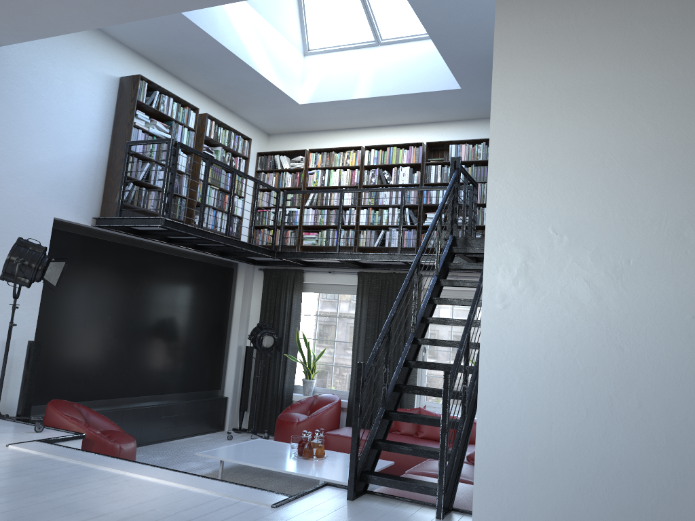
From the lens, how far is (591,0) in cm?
316

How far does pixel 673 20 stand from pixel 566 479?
7.50 feet

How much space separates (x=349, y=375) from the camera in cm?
843

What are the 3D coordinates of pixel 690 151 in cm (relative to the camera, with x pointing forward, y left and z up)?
(284, -162, 40)

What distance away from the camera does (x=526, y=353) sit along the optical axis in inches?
117

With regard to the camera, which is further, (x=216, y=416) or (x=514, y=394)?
(x=216, y=416)

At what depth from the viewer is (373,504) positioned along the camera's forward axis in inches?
143

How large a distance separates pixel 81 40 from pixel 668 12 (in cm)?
553

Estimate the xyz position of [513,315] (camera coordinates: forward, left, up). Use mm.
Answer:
(3039, -839, -398)

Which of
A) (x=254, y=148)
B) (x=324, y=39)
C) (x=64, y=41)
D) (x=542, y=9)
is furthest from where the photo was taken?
(x=254, y=148)

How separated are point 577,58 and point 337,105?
204 inches

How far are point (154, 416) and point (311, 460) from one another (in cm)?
240

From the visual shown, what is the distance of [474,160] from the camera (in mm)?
7785

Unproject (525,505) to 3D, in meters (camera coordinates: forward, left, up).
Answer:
(2.86, -0.85, -1.28)

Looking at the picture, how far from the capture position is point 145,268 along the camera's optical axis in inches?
287

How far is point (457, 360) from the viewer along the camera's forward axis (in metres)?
3.77

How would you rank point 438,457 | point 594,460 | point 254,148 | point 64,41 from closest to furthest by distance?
point 594,460 → point 438,457 → point 64,41 → point 254,148

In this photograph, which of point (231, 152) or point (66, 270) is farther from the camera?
point (231, 152)

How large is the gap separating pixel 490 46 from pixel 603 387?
14.0ft

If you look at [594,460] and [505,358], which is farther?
[505,358]

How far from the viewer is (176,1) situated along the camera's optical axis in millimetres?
4424

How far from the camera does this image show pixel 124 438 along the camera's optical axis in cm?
549

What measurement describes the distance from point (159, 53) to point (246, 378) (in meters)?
4.56
